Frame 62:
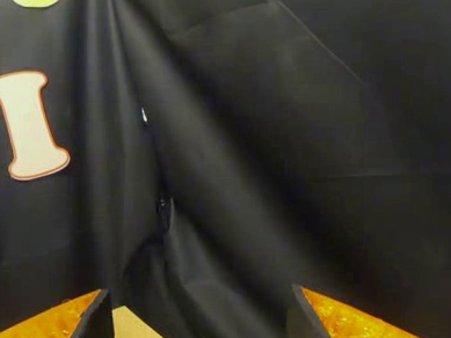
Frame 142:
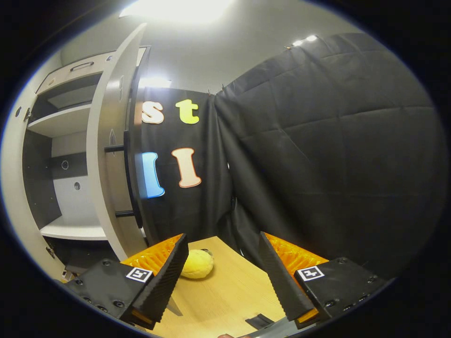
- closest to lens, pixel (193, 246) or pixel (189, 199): Pixel (193, 246)
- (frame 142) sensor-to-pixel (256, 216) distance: 0.97 m
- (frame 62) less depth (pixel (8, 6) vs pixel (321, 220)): Pixel (321, 220)
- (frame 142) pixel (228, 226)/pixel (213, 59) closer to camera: Pixel (228, 226)
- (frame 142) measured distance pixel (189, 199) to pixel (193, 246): 0.38 m
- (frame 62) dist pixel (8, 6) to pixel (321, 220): 1.06 m
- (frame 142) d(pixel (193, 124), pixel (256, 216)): 0.97 m
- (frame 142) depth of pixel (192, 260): 0.52 m
